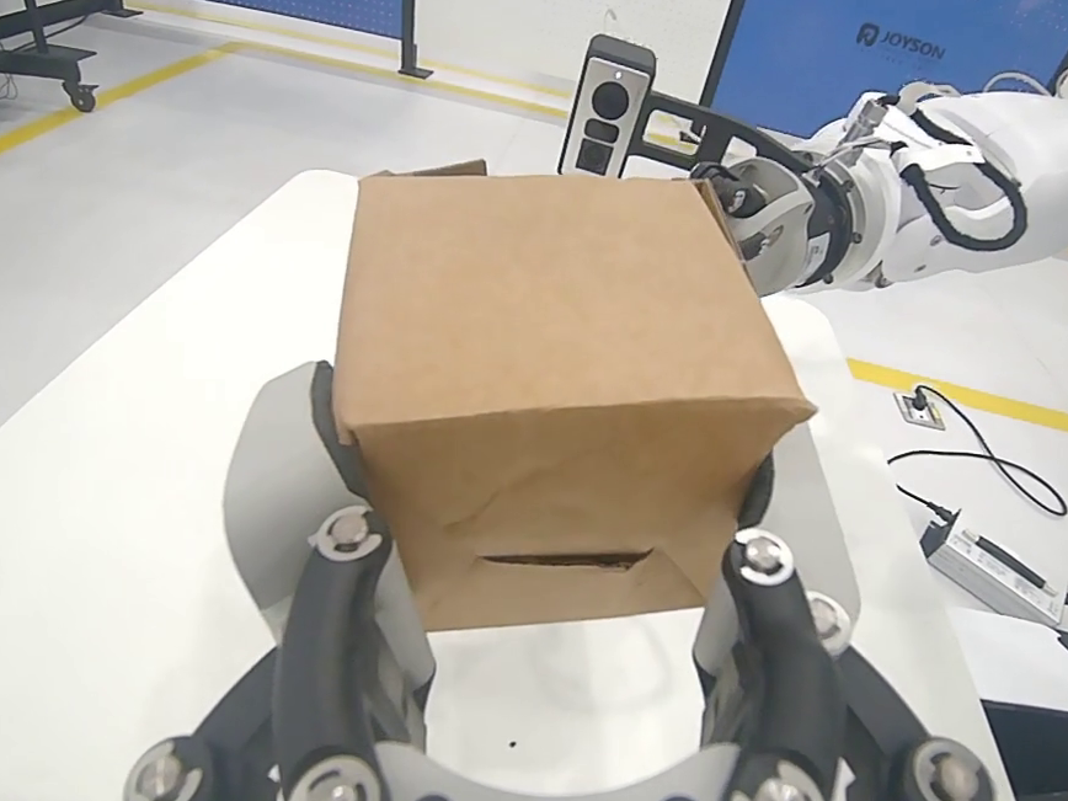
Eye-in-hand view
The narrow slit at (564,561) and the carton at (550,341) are 49 mm apart.
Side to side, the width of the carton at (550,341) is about 78 mm.
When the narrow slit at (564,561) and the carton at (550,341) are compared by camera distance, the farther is the narrow slit.
